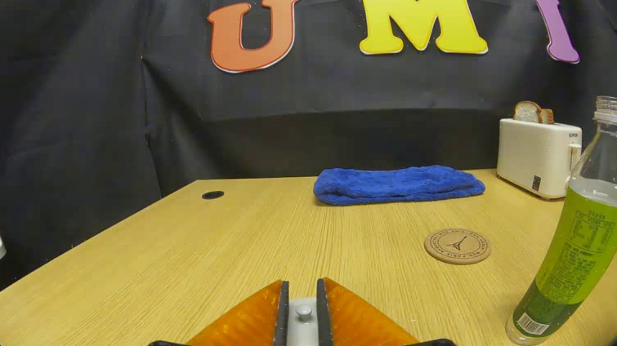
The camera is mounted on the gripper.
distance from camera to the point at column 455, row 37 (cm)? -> It's roughly 49.3cm from the lens.
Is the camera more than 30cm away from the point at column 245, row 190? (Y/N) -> Y.
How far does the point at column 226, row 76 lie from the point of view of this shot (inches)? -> It's 27.6in away.
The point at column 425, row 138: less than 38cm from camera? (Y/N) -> N.
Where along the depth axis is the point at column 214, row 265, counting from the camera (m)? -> 0.291m.
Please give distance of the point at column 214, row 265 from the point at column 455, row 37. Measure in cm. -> About 74.9cm.
